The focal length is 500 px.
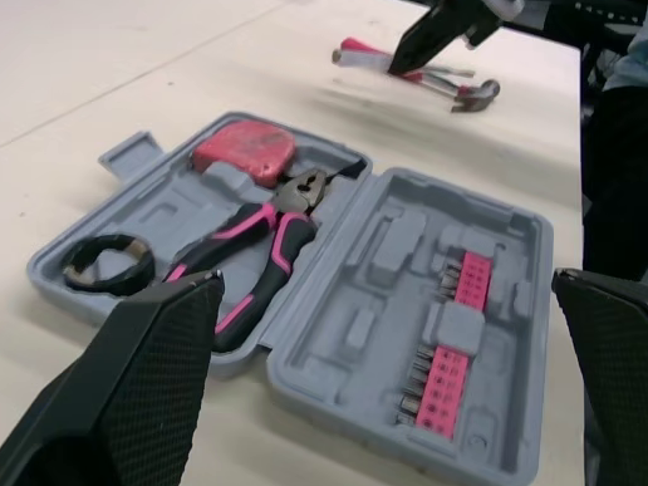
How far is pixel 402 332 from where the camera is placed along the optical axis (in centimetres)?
25.2

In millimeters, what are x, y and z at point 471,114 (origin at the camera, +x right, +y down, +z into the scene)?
(147, -129, 492)

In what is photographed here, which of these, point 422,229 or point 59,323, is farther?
point 422,229

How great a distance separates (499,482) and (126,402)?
0.559 ft

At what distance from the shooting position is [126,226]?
285mm

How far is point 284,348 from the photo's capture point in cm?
22.4

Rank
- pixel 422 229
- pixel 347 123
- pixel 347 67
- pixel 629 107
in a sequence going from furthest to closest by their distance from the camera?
pixel 629 107 > pixel 347 67 > pixel 347 123 > pixel 422 229

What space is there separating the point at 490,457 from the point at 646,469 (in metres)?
0.151

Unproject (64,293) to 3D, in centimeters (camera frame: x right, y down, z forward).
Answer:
(-12.0, 2.3, 23.4)

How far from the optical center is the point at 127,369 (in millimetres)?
64

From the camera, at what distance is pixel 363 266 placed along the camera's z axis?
10.98 inches

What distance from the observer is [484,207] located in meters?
0.333

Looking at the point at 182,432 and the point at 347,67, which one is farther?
the point at 347,67

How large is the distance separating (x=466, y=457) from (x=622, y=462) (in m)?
0.126

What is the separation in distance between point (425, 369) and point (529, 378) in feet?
0.163

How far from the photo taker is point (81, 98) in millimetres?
418

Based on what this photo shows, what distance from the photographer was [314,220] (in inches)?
12.03

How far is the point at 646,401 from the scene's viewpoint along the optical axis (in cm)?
7.0

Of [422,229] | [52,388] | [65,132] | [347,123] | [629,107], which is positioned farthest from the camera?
[629,107]

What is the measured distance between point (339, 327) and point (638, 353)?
0.181 meters

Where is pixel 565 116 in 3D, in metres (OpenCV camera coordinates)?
(0.264, -0.139, 0.530)

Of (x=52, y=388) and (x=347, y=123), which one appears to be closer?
(x=52, y=388)

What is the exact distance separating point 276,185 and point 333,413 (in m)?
0.178
